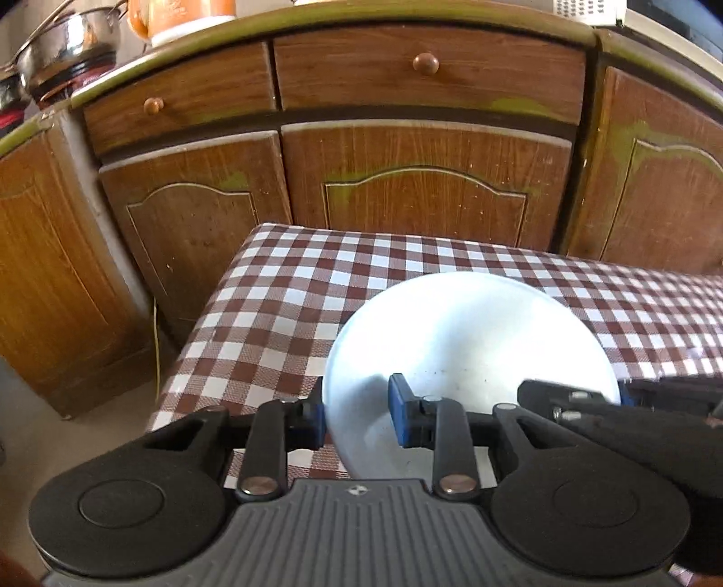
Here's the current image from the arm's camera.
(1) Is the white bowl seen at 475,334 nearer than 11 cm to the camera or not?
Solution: no
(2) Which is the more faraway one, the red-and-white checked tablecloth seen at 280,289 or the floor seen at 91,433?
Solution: It would be the floor.
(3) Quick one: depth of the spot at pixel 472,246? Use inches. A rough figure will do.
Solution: Depth: 13 in.
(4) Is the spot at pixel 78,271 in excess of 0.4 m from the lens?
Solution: yes
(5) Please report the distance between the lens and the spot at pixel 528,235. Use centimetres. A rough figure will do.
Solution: 44 cm from the camera.
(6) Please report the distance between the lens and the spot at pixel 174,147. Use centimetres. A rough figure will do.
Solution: It's about 42 cm away.
